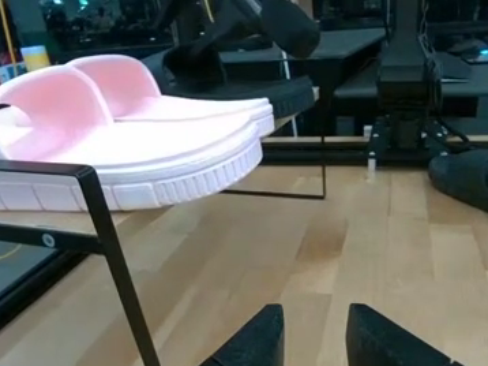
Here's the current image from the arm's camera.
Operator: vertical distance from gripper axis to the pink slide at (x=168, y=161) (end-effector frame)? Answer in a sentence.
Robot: In tool coordinates, the vertical delta from the gripper's pointing axis to the pink slide at (x=168, y=161) is 21 millimeters up.
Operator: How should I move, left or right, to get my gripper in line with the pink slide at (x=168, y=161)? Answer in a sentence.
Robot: To center on the pink slide at (x=168, y=161), the arm must translate left.
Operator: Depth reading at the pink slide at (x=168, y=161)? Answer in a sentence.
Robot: Judging by eye, the pink slide at (x=168, y=161) is 221 millimeters from the camera.
